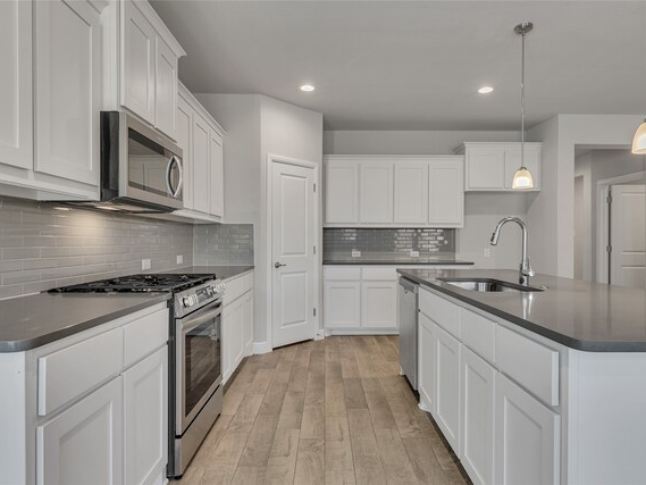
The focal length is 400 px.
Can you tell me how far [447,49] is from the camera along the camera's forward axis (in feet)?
10.2

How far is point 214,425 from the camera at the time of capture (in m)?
2.50

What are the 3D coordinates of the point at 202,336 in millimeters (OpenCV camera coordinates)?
(-695, 545, 2307)

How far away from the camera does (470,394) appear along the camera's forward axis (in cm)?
177

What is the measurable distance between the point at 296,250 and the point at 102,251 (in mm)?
2188

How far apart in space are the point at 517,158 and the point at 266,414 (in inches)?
168

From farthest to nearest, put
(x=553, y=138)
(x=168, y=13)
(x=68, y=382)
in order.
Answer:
(x=553, y=138)
(x=168, y=13)
(x=68, y=382)

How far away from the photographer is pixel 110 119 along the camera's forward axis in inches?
72.4

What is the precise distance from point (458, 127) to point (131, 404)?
16.5ft

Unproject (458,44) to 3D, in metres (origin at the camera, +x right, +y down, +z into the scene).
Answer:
(1.05, -1.53, 3.04)

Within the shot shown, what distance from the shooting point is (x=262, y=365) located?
3681mm

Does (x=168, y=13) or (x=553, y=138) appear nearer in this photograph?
(x=168, y=13)

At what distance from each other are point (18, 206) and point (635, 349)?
2.34m

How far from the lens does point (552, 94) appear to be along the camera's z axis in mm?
4046

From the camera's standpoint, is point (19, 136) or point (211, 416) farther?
point (211, 416)

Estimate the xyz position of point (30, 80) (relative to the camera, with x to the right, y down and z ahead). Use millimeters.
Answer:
(-1011, -561, 1391)

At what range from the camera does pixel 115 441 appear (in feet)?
4.69

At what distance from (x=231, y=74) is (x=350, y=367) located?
2.87 metres

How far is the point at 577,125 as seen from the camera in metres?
4.67

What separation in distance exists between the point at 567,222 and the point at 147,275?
4506 millimetres

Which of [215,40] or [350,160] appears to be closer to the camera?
[215,40]

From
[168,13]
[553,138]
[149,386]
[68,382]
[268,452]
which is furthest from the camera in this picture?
[553,138]

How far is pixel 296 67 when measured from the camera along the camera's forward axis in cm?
346
